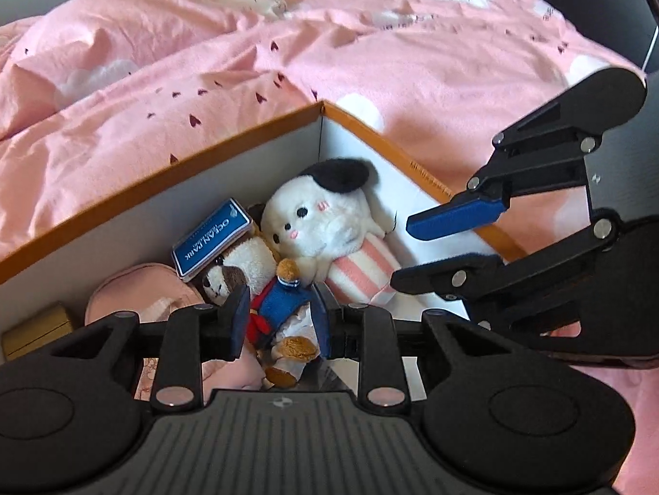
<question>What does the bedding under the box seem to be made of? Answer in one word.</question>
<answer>Fabric</answer>
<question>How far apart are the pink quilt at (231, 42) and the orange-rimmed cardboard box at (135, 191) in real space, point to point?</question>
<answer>32.1 cm</answer>
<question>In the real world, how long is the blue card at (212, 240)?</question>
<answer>6.2 cm</answer>
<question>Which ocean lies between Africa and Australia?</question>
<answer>The Indian Ocean lies between Africa and Australia.</answer>
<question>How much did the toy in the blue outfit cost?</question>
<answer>Can't tell from the photo.</answer>
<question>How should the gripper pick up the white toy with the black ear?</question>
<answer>Close the fingers gently around its soft body and lift it slowly so the fabric isn't pulled.</answer>
